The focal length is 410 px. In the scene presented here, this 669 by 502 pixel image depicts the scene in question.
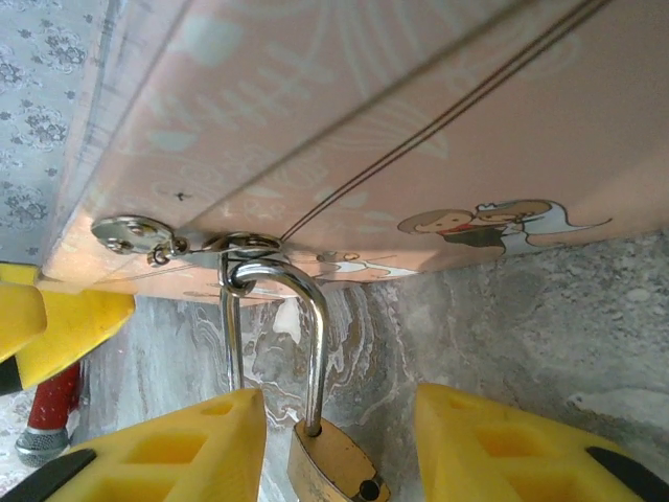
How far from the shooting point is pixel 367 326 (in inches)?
5.16

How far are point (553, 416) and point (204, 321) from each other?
7.64 inches

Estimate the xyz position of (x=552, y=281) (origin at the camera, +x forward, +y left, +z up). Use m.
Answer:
(0.089, -0.047, -0.007)

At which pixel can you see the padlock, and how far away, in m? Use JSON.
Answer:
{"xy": [332, 468], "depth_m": 0.115}

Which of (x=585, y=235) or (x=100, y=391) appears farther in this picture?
(x=100, y=391)

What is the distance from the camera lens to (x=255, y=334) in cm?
18.6

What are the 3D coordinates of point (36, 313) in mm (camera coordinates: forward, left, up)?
(118, 88, -18)

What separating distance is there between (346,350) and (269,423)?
55mm

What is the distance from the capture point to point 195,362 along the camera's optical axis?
234 millimetres

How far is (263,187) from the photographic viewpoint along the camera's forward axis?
65mm

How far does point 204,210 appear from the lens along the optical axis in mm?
75

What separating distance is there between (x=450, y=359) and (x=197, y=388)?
6.66 inches

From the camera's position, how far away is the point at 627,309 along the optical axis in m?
0.08

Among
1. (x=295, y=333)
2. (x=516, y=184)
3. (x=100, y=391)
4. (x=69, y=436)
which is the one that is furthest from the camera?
(x=69, y=436)

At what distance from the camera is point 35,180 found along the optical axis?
0.57 meters

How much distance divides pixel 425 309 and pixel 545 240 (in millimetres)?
40

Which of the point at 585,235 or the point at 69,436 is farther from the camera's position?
the point at 69,436

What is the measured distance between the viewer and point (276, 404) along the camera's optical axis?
0.16m
